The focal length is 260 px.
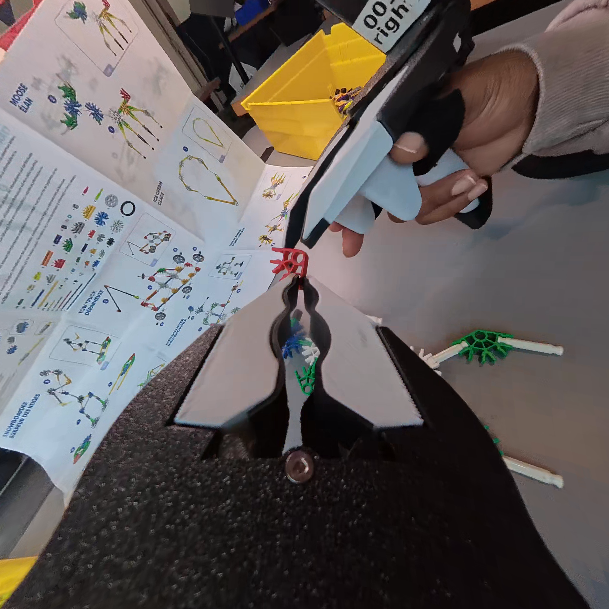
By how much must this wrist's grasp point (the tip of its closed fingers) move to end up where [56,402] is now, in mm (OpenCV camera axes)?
(-347, 152, 205)

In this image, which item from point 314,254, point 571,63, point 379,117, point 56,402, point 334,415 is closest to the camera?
point 334,415

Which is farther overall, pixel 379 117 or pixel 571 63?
pixel 571 63

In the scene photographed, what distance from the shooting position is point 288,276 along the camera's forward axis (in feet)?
0.421

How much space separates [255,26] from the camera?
2.432 meters

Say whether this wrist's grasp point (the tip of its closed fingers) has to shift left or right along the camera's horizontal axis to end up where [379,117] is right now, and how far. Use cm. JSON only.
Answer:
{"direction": "right", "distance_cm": 3.5}

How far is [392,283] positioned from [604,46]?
18.3 centimetres

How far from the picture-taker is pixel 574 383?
154 mm

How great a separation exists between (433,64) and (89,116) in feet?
1.192

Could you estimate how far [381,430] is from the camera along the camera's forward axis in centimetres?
6.3

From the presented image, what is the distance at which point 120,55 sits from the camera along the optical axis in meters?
0.298

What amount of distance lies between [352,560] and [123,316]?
0.446 meters

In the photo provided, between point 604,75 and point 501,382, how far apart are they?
190mm

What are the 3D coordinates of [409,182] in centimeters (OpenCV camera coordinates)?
(6.1, -7.1, 14.9)

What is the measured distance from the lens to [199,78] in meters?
3.264

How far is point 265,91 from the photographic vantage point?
0.483 m

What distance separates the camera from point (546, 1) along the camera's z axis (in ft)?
1.276

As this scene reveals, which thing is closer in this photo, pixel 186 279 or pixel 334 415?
pixel 334 415

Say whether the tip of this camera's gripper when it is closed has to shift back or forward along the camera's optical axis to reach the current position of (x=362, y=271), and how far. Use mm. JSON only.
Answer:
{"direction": "forward", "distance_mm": 122}

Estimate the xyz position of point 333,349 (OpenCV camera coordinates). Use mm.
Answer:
(10, 15, 87)

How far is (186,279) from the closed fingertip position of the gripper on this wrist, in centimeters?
33.3

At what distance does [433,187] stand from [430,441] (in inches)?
6.90

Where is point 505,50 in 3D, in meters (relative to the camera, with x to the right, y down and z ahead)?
(0.123, -0.156, 0.156)

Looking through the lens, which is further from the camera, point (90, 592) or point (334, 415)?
point (334, 415)

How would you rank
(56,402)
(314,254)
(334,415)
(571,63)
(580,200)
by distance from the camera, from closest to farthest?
(334,415)
(571,63)
(580,200)
(314,254)
(56,402)

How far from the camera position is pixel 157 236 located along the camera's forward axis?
1.241 ft

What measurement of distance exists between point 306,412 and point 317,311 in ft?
0.480
